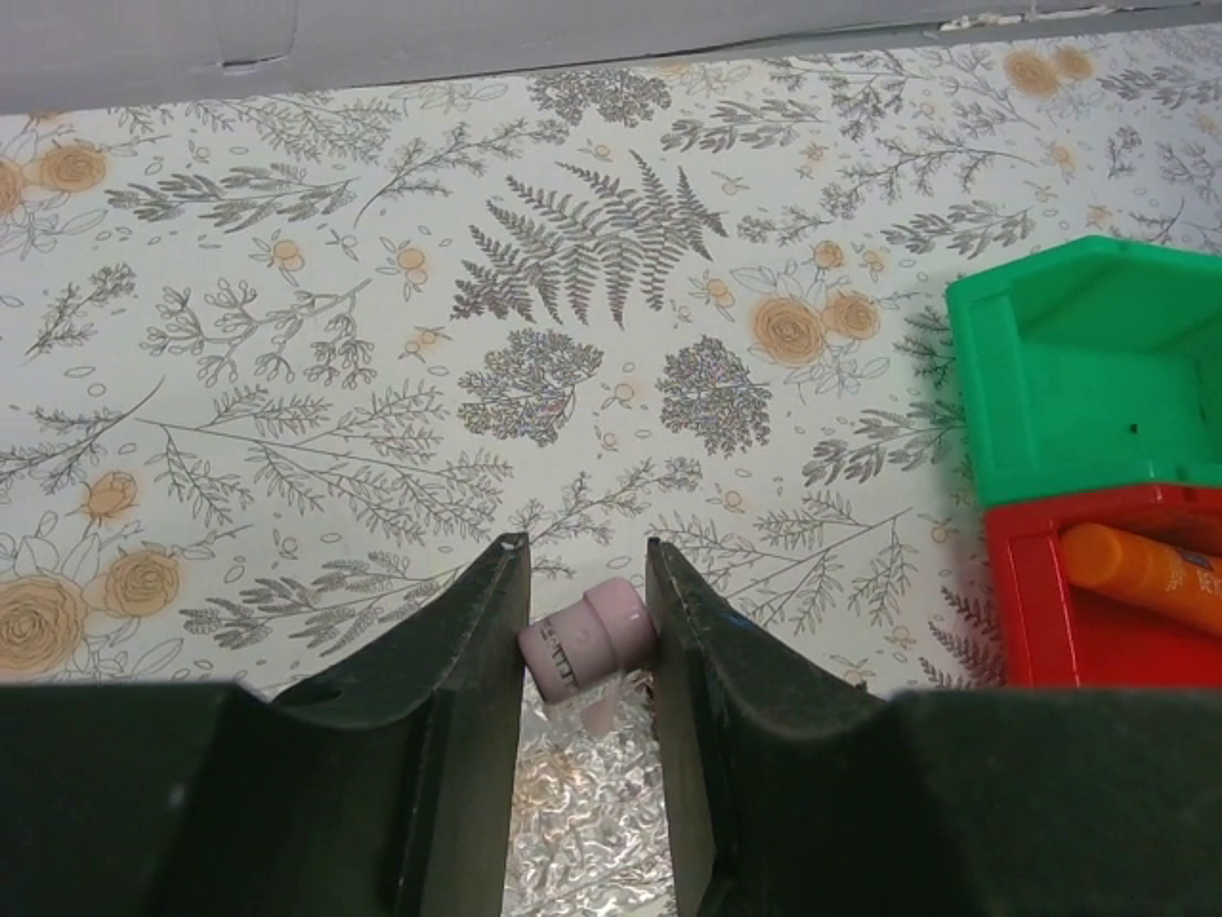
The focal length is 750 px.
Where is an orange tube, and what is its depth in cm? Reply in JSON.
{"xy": [1138, 572], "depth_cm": 31.4}
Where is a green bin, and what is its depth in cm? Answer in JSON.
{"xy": [1089, 342], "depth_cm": 41.4}
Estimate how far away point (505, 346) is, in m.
0.36
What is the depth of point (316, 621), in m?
0.30
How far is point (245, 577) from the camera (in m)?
0.30
